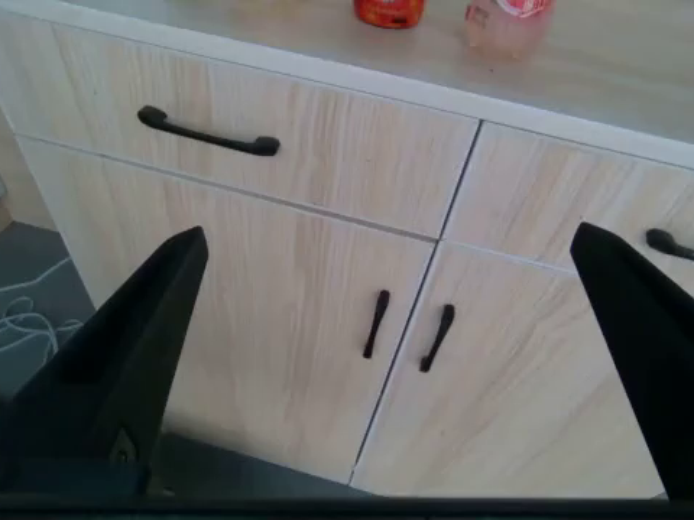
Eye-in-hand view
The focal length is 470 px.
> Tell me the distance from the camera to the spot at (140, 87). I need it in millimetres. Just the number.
401
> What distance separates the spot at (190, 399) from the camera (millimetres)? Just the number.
952
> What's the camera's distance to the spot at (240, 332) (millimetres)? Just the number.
699
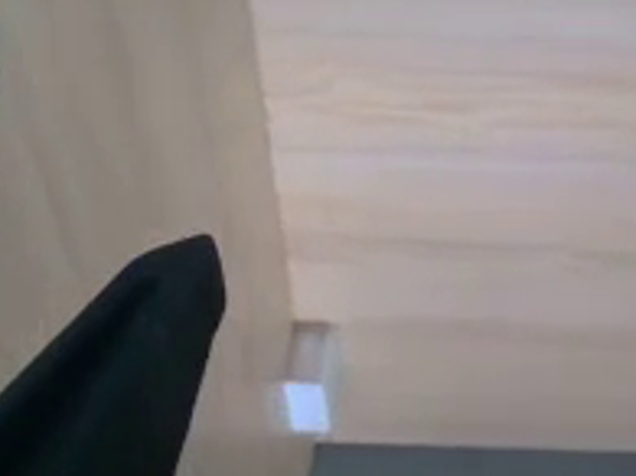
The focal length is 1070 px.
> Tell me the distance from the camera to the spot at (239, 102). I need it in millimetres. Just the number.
846
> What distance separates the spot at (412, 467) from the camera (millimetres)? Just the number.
1179
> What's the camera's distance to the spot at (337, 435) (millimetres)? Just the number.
1193
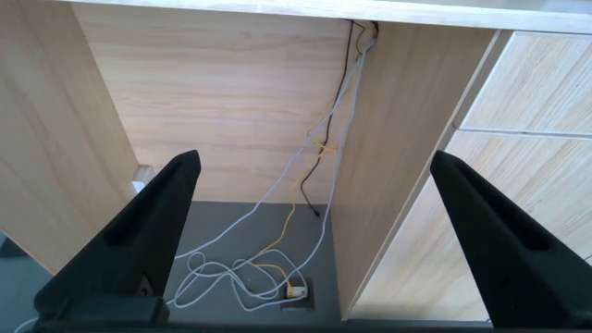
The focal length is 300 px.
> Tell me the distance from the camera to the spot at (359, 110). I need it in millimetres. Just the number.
843
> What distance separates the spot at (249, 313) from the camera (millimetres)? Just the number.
986
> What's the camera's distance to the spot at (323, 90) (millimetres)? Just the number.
883
